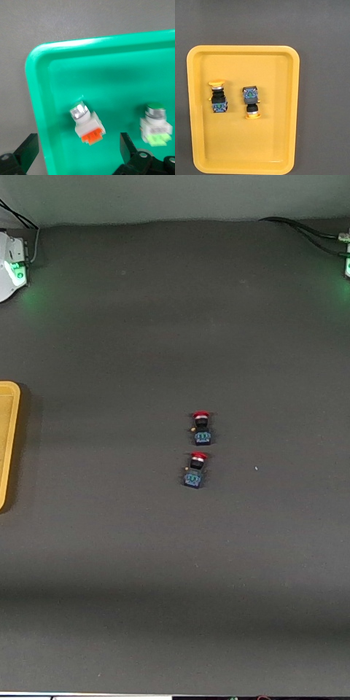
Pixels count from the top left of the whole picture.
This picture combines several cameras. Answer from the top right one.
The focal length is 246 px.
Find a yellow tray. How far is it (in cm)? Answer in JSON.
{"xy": [196, 144], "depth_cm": 64.5}
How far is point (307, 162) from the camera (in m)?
0.665
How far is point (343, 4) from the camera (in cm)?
56.1
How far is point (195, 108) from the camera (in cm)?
61.4
